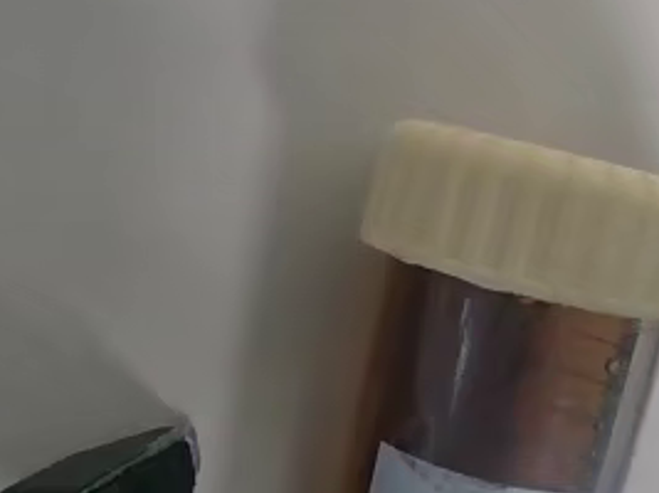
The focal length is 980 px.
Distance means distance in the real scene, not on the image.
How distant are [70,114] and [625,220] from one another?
0.166ft

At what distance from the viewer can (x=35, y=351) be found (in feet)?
0.313

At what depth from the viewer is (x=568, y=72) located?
10.6cm

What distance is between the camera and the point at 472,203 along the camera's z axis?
8.5 centimetres

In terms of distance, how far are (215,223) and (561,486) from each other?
4.2 centimetres

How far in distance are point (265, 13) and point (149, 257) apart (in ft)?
0.084

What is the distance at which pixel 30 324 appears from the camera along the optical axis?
0.311ft

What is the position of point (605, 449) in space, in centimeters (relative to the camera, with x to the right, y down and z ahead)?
(2.8, 2.0, 9.4)

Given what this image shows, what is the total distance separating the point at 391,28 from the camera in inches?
3.94

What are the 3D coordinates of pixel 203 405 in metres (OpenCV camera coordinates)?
(-0.013, 0.017, 0.101)

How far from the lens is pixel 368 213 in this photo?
0.091 metres

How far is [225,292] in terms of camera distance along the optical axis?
100 millimetres

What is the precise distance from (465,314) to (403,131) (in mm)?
17

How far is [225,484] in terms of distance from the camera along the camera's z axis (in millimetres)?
103

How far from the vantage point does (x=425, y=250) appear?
86mm

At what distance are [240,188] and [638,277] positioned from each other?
0.039 m

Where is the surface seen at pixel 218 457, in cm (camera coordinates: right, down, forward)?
(-1.2, 2.2, 10.3)
